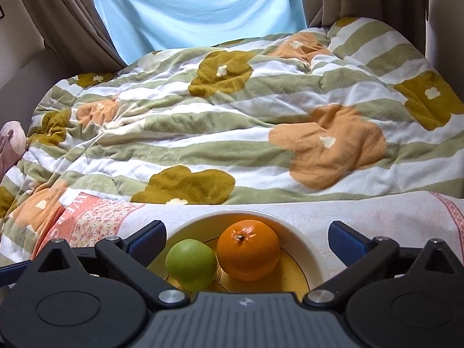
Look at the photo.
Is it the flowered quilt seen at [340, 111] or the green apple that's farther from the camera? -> The flowered quilt.
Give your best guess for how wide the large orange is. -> 0.061 m.
